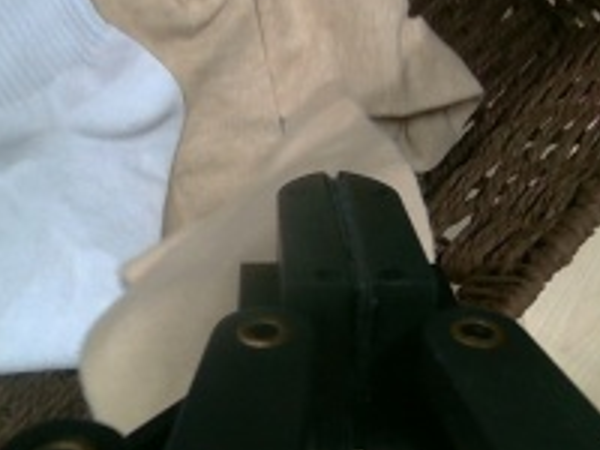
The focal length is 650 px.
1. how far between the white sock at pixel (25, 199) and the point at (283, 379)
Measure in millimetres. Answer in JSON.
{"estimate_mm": 196}
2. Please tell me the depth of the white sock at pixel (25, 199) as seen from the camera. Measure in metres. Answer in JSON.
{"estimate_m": 0.23}
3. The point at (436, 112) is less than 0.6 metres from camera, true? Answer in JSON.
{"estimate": true}
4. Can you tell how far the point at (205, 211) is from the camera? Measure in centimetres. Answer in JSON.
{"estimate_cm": 25}
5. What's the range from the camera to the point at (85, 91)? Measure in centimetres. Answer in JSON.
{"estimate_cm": 23}
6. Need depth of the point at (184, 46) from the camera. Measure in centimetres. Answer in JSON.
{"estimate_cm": 24}
